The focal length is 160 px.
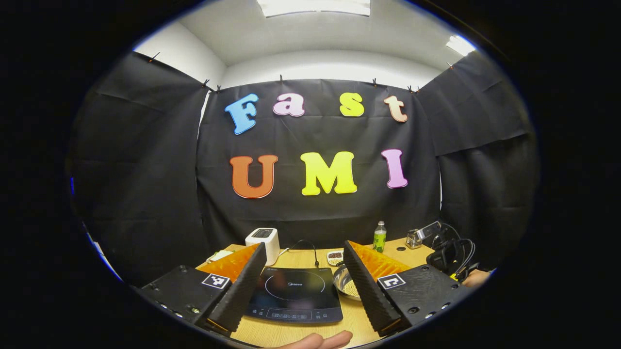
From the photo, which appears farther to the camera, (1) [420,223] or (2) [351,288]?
(1) [420,223]

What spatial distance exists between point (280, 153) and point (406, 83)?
1429 mm

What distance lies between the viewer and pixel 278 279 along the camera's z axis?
0.424m

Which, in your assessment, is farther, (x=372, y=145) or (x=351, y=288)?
(x=372, y=145)

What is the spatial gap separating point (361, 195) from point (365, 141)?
1.290 ft

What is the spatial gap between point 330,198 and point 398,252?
1.714 ft

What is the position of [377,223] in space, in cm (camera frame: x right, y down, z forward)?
(43.5, 33.2, 86.9)

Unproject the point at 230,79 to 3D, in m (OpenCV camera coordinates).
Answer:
(-0.790, -1.130, 1.121)

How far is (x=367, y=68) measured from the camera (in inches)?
41.81

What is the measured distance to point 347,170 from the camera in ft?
3.041

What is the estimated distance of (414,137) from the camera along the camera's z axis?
89.4cm

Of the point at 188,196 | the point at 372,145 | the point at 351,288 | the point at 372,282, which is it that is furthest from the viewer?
the point at 372,145

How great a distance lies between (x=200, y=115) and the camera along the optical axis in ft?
2.714

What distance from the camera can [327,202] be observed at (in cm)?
90.6

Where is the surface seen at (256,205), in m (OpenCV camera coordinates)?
(-0.313, 0.191, 0.881)

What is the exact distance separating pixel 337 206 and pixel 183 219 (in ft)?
3.071

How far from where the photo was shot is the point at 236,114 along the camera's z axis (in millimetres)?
931

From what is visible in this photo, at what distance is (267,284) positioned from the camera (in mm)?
386

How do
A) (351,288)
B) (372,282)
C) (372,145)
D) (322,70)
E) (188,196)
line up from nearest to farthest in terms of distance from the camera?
(372,282) → (351,288) → (188,196) → (372,145) → (322,70)

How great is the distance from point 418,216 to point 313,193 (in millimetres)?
729

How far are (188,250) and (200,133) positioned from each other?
2.916ft

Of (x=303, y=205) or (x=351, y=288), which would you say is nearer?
(x=351, y=288)

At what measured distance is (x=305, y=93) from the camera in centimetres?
97.7
